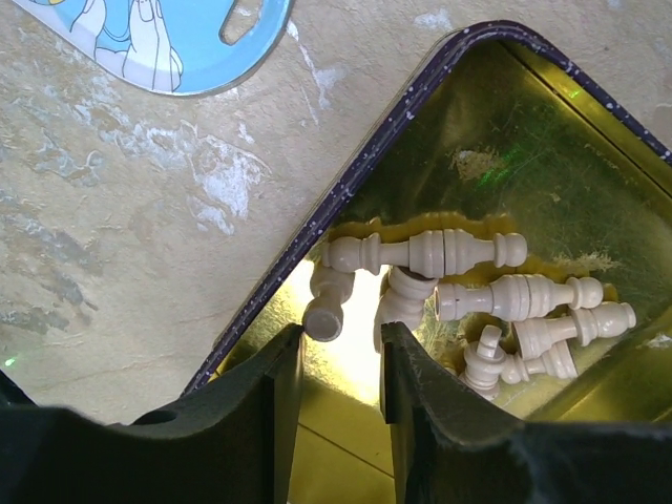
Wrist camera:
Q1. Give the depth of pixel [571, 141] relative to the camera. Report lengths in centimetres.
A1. 14.0 centimetres.

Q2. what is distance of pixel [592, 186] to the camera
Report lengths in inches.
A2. About 5.7 inches.

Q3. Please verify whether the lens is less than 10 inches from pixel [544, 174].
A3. yes

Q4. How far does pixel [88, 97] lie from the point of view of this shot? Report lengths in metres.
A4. Roughly 0.161 metres.

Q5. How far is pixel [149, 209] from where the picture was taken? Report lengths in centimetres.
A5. The depth is 17.6 centimetres.

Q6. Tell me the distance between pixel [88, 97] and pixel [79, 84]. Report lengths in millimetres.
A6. Looks like 5 millimetres.

